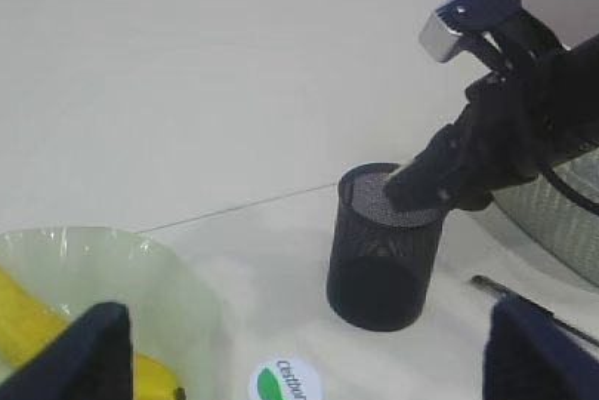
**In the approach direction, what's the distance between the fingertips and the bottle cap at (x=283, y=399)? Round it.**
13 cm.

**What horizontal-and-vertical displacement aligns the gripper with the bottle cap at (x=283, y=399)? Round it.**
1 cm to the left / 12 cm down.

